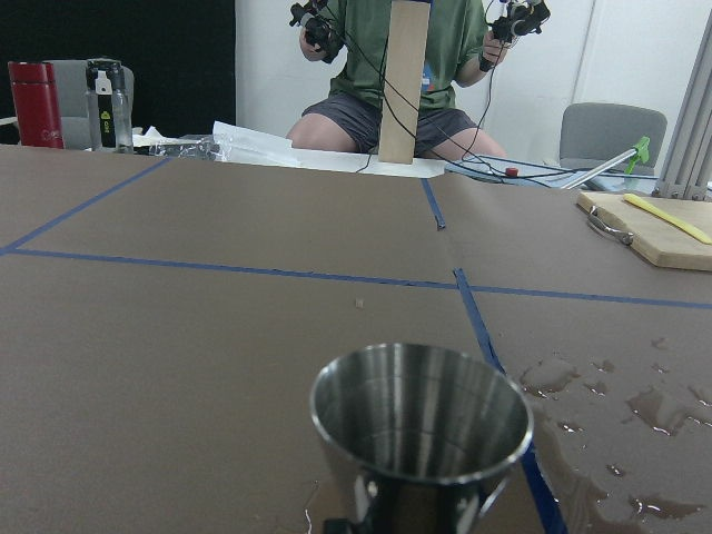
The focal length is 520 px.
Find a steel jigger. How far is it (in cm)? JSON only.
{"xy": [422, 427], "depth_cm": 20.8}
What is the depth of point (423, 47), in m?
1.294
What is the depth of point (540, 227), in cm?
62.5
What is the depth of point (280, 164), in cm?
122.5
